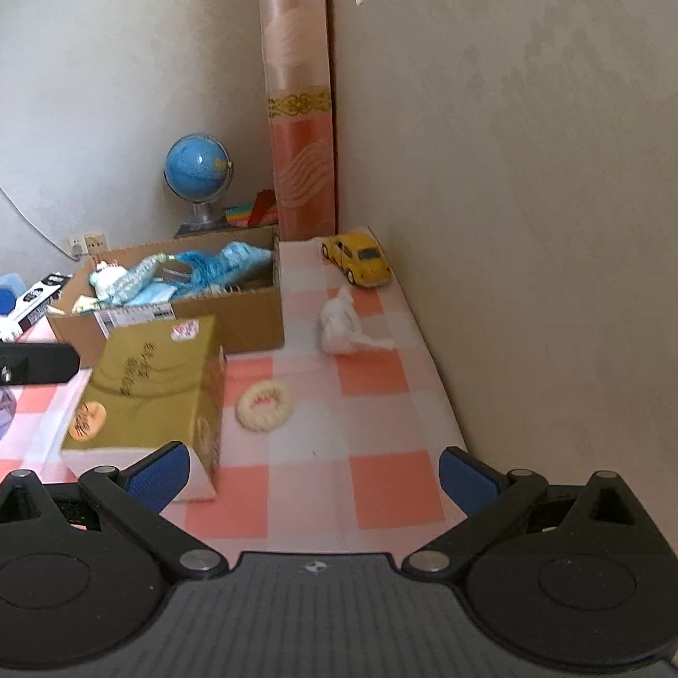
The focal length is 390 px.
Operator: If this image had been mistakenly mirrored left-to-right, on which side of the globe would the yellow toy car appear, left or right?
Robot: left
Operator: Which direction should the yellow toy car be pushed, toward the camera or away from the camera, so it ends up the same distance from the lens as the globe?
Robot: away from the camera
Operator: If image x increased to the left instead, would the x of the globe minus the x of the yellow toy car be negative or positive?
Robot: positive
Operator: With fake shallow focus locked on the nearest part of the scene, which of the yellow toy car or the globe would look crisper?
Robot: the yellow toy car
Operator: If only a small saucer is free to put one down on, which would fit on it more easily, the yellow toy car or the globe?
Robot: the yellow toy car
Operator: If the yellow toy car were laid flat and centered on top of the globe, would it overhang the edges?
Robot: no
